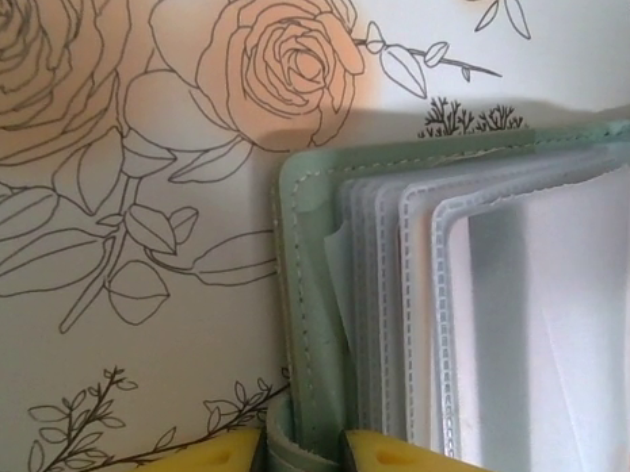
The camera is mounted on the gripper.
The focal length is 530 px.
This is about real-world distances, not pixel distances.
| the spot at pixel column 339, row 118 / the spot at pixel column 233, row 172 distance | 21 millimetres |
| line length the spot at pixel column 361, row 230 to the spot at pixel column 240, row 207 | 19 millimetres |
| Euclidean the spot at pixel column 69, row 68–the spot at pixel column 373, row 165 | 49 millimetres |
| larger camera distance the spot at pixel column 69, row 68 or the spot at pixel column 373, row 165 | The spot at pixel column 373, row 165 |
